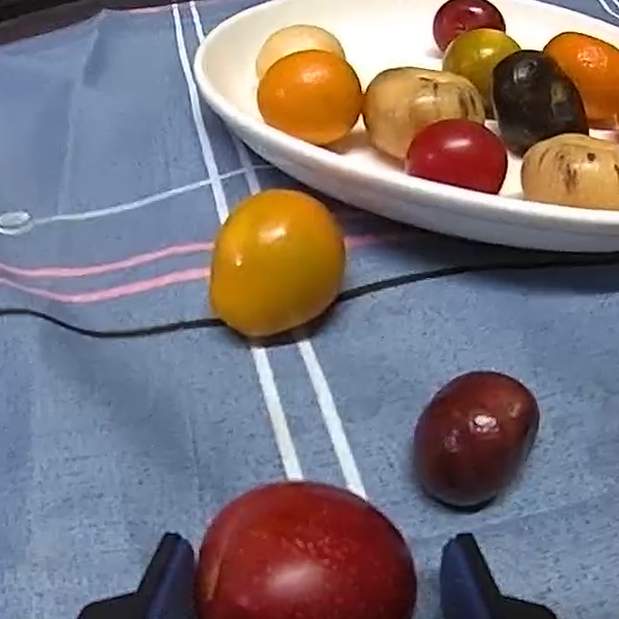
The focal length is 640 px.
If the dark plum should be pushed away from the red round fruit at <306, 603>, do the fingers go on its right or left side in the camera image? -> left
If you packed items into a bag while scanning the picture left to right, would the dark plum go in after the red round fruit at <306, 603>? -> yes
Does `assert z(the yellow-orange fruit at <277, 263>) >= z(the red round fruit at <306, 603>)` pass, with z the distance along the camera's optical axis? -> yes
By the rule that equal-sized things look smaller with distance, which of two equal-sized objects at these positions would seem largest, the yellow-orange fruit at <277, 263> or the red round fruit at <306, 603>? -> the red round fruit
